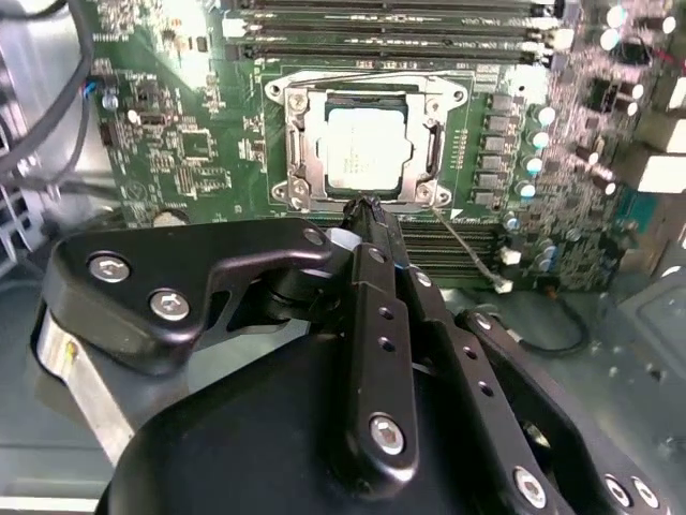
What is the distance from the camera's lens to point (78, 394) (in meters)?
0.074

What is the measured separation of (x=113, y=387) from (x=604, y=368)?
0.232 metres

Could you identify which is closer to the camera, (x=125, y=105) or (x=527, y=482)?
(x=527, y=482)

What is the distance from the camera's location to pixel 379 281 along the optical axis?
110mm

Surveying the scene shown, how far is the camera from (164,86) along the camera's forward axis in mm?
220

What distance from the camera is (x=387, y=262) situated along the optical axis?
0.407ft

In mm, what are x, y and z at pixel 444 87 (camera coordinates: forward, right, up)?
(215, 52, 85)

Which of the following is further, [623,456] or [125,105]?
[125,105]

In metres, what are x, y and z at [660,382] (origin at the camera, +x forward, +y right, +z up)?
(0.190, 0.145, -0.058)

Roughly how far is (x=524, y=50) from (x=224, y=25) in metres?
0.142

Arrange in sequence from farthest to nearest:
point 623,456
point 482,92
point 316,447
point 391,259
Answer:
point 482,92, point 391,259, point 623,456, point 316,447

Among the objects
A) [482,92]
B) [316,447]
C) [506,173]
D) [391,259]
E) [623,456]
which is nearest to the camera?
[316,447]

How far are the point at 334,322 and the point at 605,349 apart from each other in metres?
0.193

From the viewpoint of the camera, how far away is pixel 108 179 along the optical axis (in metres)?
0.263

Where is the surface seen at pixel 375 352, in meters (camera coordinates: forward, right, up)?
(0.081, 0.006, -0.019)

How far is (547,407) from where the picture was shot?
0.096 metres

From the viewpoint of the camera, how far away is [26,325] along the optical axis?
0.789 ft

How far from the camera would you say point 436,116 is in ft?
0.721

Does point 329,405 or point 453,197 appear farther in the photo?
point 453,197

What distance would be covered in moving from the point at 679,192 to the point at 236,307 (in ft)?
0.745

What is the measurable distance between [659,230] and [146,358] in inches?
10.31

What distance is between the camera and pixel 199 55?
0.212m

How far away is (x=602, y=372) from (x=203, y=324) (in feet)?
0.714
